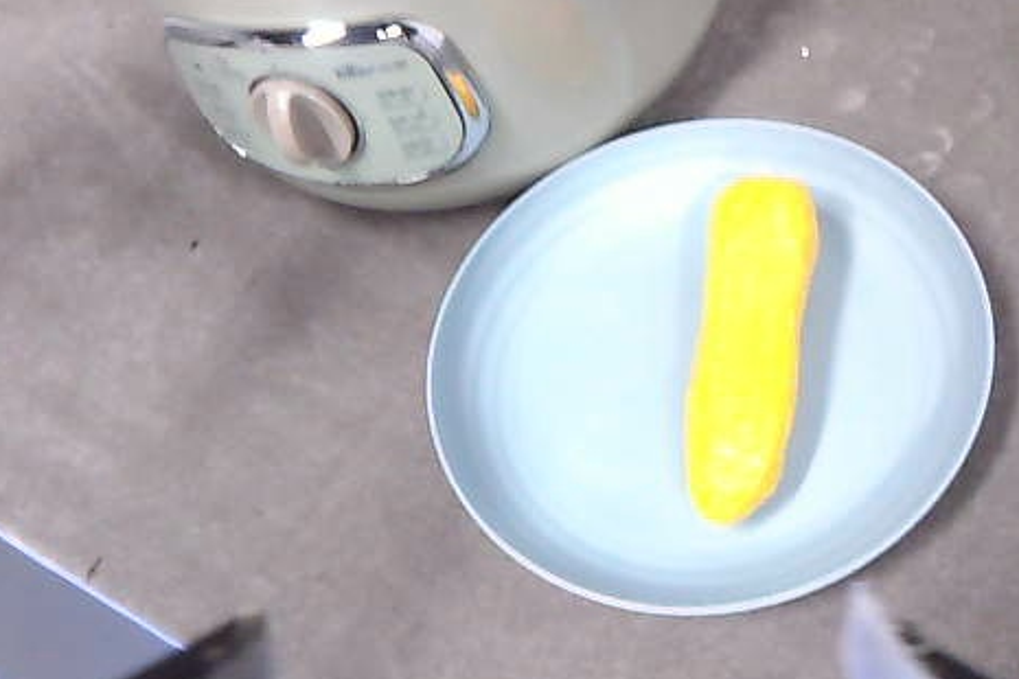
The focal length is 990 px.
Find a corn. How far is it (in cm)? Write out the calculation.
Position in the image: (750, 344)
Opposite edges: (727, 523), (771, 178)
Apparent span = √((771 − 727)² + (523 − 178)²) = 348 px
Physical span ≈ 12.6 cm
Distance from the camera = focal length × physical span / apparent span = 990 × 12.6 / 348 = 35.8 cm
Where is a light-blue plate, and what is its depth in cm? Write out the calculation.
Position in the image: (551, 408)
Opposite edges: (428, 366), (995, 366)
Apparent span = 995 − 428 = 567 px
Physical span ≈ 20.1 cm
Distance from the camera = focal length × physical span / apparent span = 990 × 20.1 / 567 = 35.1 cm
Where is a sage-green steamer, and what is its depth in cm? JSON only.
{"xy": [573, 36], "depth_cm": 35.4}
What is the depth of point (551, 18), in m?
0.34
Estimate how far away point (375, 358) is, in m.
0.41
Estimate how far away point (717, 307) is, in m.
0.34
